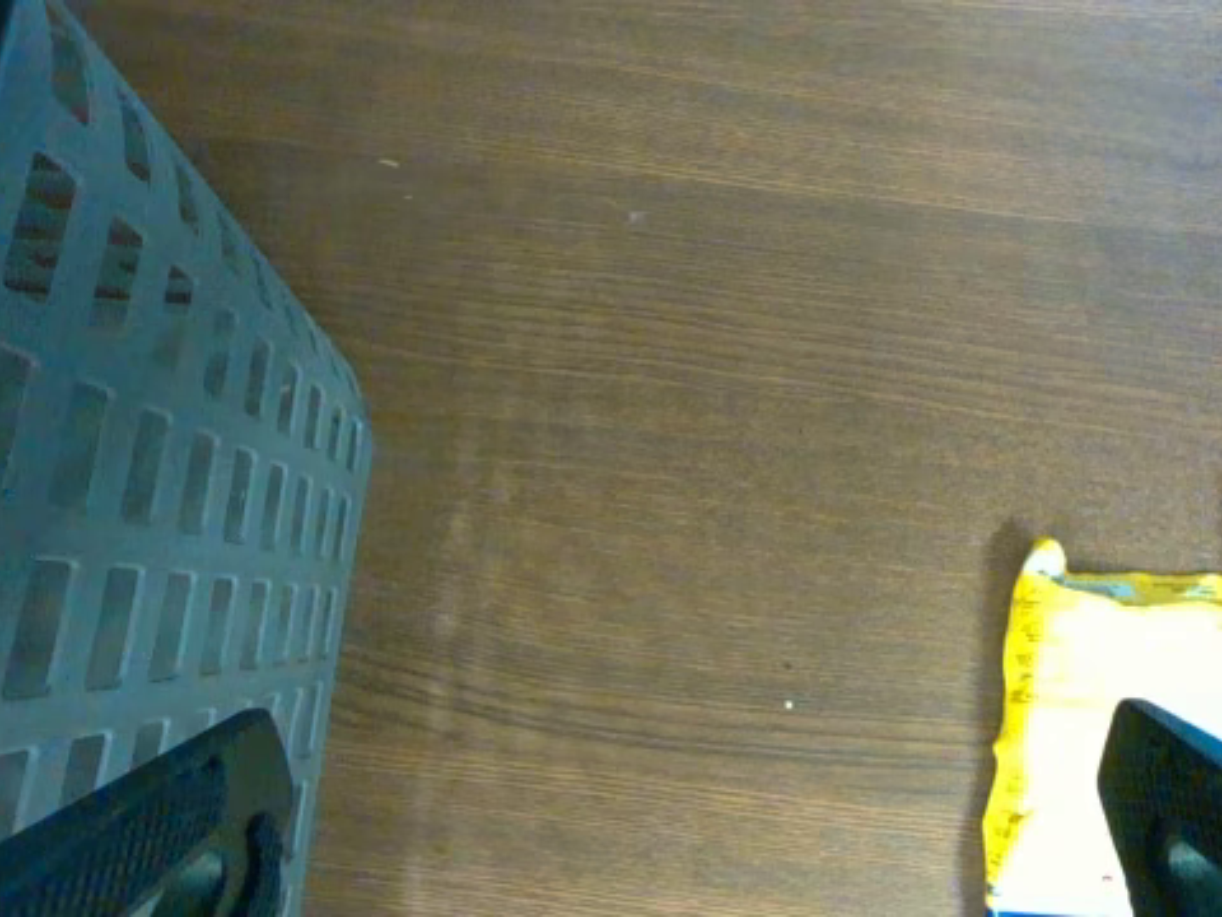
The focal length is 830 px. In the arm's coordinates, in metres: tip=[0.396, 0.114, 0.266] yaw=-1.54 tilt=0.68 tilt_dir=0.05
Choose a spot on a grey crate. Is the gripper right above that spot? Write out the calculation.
Grey crate: at (128, 447)
Spot straight below the gripper: (705, 678)
Error right in the picture ≈ -0.136 m
Error up in the picture ≈ 0.057 m
Picture right, in the arm's axes = (cos(yaw), sin(yaw)) = (cos(-1.54), sin(-1.54)) = (0.031, -1.000)
Picture up, in the arm's axes = (-sin(yaw), cos(yaw)) = (1.000, 0.031)
Move = error right * picture right + error up * picture up = -0.136 * (0.031, -1.000) + 0.057 * (1.000, 0.031) = (0.053, 0.138) m
New position = tip + move = (0.396, 0.114) + (0.053, 0.138) = (0.449, 0.252) m
Length of the move = sqrt(0.053^2 + 0.138^2) = 0.148 m
Lined up (within 0.02 m)? 0.148 >= 0.02, so no
